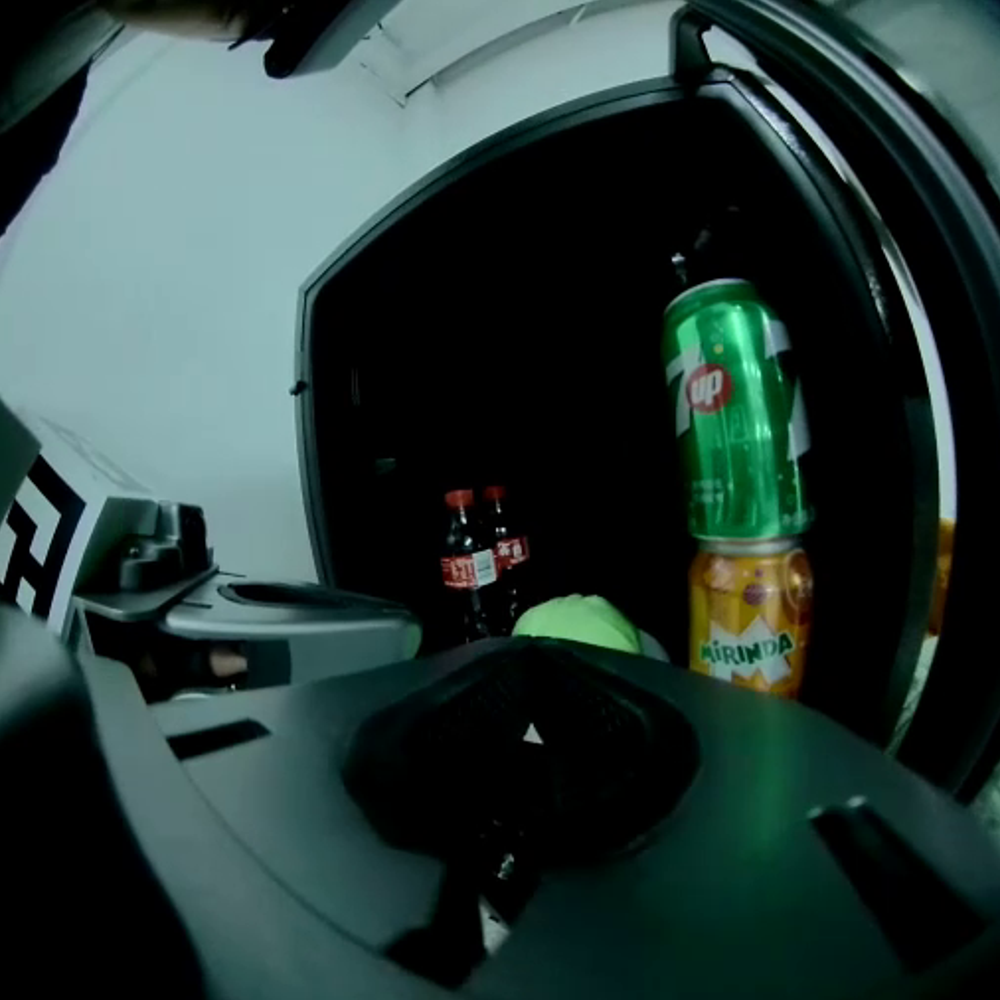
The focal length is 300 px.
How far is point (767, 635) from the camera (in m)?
0.097
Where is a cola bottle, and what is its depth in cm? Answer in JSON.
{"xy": [469, 570], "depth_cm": 26.5}
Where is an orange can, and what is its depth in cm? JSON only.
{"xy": [751, 587], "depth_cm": 10.2}
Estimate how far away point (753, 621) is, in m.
0.101
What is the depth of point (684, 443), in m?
0.120
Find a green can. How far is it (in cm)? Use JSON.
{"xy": [738, 406], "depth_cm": 9.8}
